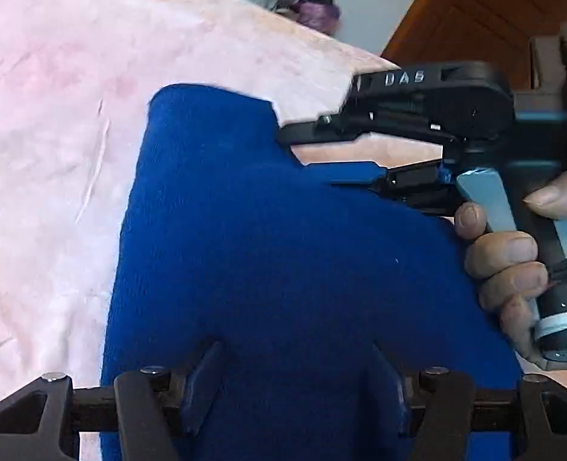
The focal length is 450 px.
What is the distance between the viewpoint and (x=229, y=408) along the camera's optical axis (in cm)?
13.5

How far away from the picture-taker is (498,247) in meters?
0.207

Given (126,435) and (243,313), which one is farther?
(243,313)

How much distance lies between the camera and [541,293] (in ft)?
0.651

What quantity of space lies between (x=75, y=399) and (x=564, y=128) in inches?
9.77

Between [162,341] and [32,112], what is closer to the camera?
[162,341]

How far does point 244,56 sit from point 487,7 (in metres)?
2.218

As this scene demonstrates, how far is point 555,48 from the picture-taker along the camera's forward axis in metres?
0.233

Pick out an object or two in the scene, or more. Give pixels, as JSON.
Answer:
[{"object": "deep blue knitted garment", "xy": [271, 262]}]

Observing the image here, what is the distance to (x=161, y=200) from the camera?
19.2 cm

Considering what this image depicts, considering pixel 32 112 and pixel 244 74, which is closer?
pixel 32 112

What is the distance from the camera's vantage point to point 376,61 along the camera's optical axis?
0.651 meters

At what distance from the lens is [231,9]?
0.538 meters

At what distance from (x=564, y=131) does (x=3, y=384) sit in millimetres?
280

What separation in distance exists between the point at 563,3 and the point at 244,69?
251.4 cm

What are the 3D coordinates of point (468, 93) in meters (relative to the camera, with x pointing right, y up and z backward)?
(0.094, 0.071, -0.209)

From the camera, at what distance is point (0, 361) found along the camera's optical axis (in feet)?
0.427

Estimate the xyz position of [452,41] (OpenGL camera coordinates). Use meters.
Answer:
(0.906, 1.028, -2.180)
